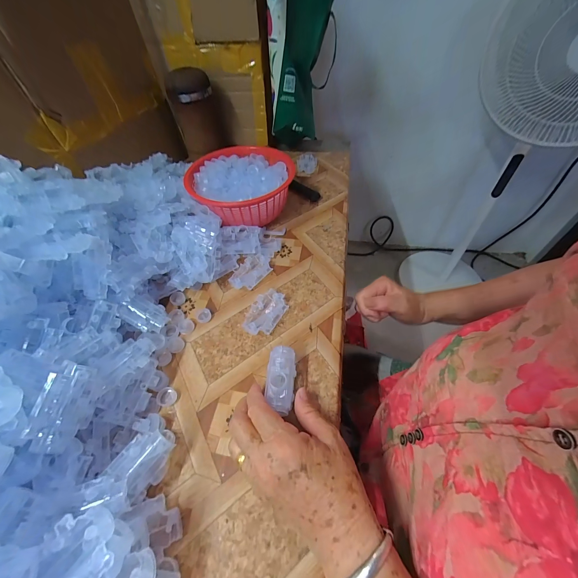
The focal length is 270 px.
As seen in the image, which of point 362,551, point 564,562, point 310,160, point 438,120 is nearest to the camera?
point 564,562

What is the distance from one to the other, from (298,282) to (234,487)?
25.7 centimetres

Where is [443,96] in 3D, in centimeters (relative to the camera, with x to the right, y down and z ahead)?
(51.3, -64.0, 89.9)

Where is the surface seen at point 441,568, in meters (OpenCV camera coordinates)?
(0.105, 0.191, 0.185)

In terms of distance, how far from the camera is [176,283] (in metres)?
0.383

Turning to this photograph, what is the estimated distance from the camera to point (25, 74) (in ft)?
1.231

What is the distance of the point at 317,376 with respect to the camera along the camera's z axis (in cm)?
31.8

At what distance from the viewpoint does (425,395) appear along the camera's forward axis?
0.912 feet

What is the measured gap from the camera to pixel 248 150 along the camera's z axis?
1.792 feet

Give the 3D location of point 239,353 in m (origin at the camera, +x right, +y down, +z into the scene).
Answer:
(-0.062, 0.081, 0.342)

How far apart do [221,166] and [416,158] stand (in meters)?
0.900

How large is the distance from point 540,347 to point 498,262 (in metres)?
1.495

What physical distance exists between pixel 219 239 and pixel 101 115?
13.04 inches

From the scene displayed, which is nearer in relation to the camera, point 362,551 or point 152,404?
point 362,551

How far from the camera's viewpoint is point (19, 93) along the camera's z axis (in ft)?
1.224

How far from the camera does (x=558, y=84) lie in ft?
1.924

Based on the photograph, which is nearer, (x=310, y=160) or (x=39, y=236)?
(x=39, y=236)

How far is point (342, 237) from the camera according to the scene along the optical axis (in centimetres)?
46.5

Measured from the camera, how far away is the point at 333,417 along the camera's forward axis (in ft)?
0.947

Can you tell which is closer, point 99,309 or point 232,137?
point 99,309

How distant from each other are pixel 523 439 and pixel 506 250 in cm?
154.2

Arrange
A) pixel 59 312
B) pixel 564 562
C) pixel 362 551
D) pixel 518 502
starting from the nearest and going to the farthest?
1. pixel 564 562
2. pixel 518 502
3. pixel 362 551
4. pixel 59 312

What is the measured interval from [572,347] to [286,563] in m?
0.272
